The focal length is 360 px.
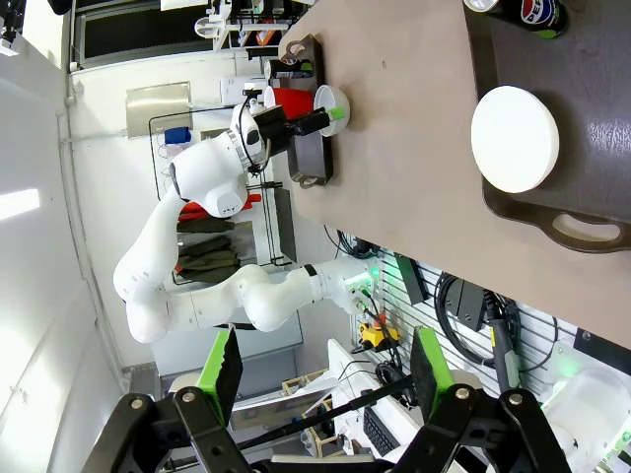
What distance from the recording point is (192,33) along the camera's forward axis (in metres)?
3.66

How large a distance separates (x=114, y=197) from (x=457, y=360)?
13.882 ft

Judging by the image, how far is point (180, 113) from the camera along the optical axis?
384.5cm

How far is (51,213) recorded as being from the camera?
3.05 metres

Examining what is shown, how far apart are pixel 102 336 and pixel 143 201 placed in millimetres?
1849

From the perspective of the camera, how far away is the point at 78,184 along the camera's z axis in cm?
362.3

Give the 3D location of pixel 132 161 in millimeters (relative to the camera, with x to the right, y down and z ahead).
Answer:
(-2239, -992, 3795)

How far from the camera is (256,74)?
13.141 feet

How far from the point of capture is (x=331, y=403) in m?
1.36

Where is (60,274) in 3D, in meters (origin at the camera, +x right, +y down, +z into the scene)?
(-2.779, 0.323, 3.120)

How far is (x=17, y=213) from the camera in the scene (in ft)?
7.77

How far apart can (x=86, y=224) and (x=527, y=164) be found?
182.40 inches

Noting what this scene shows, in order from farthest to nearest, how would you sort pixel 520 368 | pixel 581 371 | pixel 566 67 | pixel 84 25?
pixel 84 25, pixel 520 368, pixel 581 371, pixel 566 67

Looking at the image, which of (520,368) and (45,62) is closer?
(520,368)

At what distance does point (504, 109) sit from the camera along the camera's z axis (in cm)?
32.1

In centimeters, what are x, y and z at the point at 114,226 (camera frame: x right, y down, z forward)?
(-251.9, -22.2, 389.6)

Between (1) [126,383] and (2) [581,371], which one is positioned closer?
(2) [581,371]

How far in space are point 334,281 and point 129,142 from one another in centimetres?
377.8

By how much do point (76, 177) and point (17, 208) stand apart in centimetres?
133.2

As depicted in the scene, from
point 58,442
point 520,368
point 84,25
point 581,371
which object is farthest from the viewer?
point 84,25

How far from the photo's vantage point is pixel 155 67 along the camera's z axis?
11.780ft

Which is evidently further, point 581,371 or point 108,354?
point 108,354

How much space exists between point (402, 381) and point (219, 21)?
2831mm
